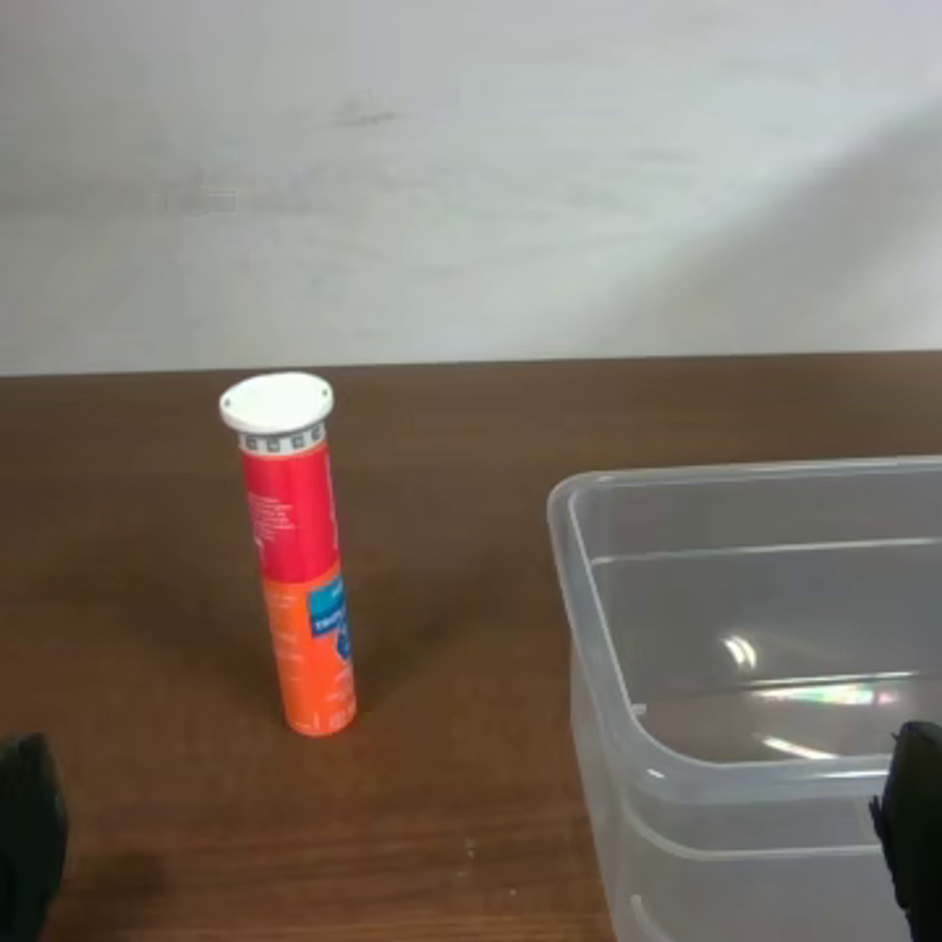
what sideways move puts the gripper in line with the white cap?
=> left 0.064 meters
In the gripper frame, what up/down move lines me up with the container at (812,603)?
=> down 0.114 meters
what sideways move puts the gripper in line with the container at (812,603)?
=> right 0.126 meters
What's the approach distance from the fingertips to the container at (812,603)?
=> 0.198 meters
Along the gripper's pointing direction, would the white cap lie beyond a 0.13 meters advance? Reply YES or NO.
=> YES
